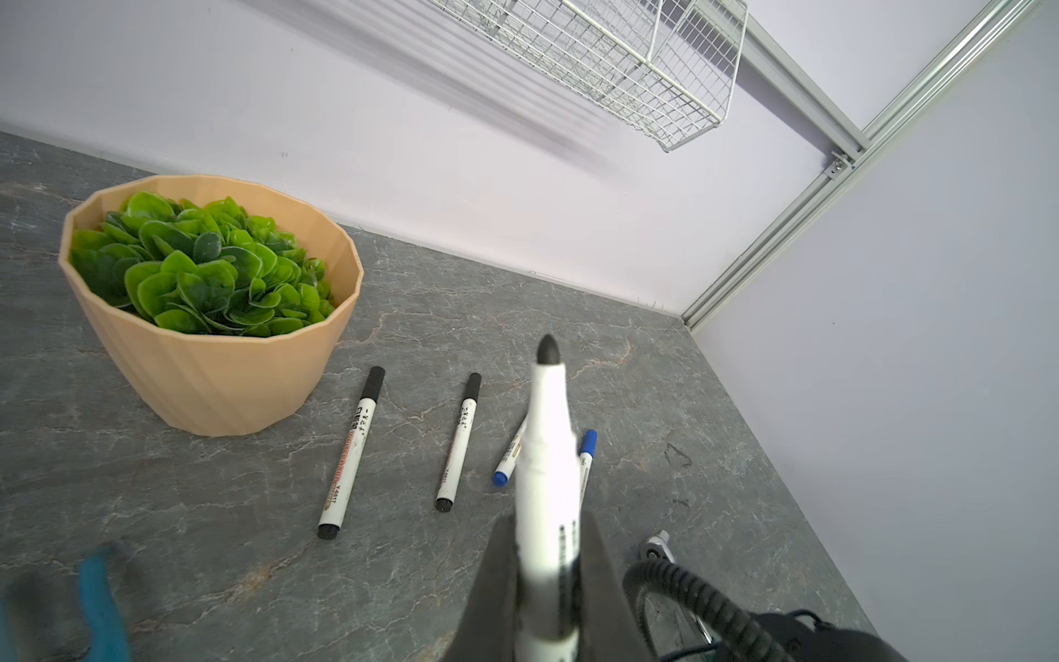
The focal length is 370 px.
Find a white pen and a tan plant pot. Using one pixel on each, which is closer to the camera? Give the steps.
White pen: pixel (340, 490), depth ~ 26.7 cm
Tan plant pot: pixel (218, 384), depth ~ 20.7 cm
Comparison: 20.7 < 26.7
Closer: tan plant pot
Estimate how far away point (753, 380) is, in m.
0.73
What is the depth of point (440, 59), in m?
0.41
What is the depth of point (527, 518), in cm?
6.7
